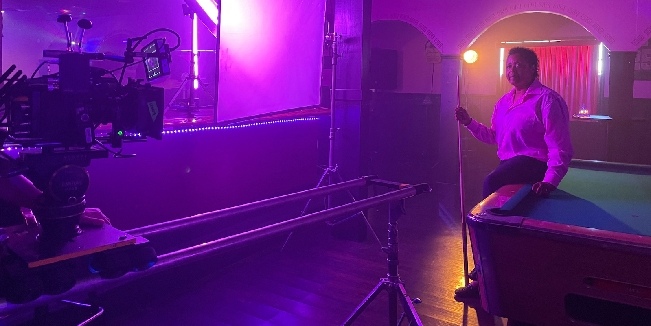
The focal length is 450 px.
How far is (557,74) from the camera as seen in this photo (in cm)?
901

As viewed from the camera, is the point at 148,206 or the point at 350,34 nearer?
the point at 148,206

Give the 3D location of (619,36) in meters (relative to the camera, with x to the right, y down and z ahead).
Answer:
(3.81, -1.63, 5.82)

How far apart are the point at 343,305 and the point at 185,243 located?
1.27 m

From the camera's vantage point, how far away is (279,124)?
4.45 meters

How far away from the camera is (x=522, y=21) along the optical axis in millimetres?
8062

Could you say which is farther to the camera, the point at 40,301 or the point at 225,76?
the point at 225,76

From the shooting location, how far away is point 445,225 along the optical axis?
473cm

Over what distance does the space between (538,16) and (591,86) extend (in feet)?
6.09

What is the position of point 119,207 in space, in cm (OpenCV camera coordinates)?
(-132, 28, 288)

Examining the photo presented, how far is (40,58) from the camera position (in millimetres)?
6789

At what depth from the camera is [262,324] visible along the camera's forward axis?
104 inches

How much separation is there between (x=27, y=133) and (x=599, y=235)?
70.0 inches

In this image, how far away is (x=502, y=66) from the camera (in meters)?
8.20

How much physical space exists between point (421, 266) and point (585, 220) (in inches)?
70.1

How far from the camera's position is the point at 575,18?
19.8 feet

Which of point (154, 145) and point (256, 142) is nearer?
point (154, 145)

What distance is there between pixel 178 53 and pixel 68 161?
701cm

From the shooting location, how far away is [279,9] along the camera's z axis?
11.6 ft

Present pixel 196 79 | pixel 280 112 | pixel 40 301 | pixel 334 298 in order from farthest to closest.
pixel 196 79, pixel 280 112, pixel 334 298, pixel 40 301

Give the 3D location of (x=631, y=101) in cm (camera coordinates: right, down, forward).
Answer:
(414, -84, 608)

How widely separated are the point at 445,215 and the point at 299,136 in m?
1.88

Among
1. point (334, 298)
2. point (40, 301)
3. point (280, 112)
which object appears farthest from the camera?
point (280, 112)
